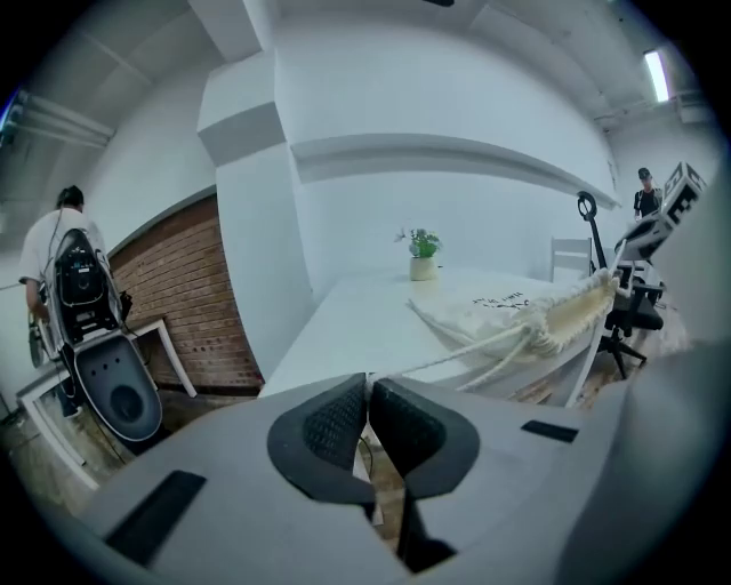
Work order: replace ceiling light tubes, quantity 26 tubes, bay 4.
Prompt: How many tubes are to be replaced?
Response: 26 tubes

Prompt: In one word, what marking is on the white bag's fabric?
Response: Writing

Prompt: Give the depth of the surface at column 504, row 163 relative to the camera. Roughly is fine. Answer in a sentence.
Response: I'd estimate 929 millimetres.

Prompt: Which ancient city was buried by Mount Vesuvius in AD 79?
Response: Pompeii was buried by the eruption of Mount Vesuvius in AD 79.

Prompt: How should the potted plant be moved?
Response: Keep it upright, holding the pot

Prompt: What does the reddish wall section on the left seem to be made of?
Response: Brick

